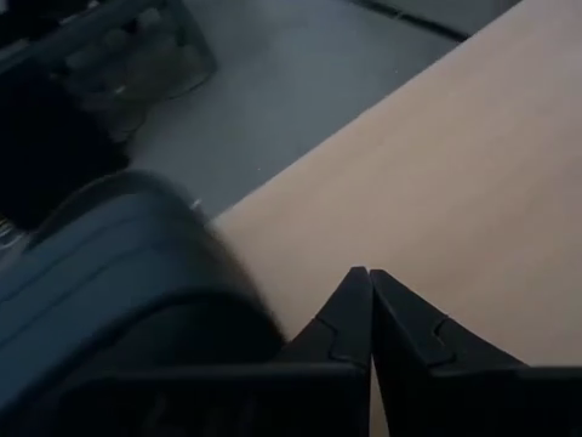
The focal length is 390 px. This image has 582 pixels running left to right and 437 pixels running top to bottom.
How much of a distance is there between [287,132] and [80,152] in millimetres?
960

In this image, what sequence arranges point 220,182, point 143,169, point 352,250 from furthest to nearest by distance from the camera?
point 143,169, point 220,182, point 352,250

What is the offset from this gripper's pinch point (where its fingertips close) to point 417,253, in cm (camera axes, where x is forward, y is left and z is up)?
(2.5, -2.2, 0.8)

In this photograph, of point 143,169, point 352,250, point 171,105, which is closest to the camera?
point 352,250

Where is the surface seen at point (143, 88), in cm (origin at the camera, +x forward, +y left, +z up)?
(247.3, 88.1, 78.7)

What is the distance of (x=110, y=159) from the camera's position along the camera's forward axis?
2.003 metres

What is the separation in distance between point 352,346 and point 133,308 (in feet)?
0.167

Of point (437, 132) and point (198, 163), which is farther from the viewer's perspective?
point (198, 163)

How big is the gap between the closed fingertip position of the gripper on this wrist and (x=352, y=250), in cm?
3.6

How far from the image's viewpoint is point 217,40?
256.9cm

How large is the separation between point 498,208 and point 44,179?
208.4 cm

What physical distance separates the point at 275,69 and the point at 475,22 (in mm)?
1030

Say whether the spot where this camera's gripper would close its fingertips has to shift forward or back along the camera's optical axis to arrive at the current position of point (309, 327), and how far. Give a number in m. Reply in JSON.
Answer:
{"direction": "back", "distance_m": 0.037}

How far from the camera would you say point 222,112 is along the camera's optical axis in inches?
81.37

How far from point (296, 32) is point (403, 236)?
7.975 feet

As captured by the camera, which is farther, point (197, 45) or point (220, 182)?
point (197, 45)

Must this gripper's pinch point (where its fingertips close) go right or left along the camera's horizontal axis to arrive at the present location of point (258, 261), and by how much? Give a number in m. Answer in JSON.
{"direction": "left", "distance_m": 0.034}

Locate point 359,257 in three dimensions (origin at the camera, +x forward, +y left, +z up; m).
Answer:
(0.140, -0.025, -0.014)

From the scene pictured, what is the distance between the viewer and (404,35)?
191.6 centimetres

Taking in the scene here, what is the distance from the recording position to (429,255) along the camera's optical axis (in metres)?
0.131

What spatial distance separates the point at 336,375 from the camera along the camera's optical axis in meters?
0.034

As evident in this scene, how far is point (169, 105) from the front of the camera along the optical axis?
228.0 cm

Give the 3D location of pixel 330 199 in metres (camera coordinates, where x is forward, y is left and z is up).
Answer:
(0.158, -0.016, 0.008)

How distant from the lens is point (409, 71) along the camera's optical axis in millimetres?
1739

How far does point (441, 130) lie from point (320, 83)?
1.875m

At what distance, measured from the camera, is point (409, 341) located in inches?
2.55

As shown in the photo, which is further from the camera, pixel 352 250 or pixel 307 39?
pixel 307 39
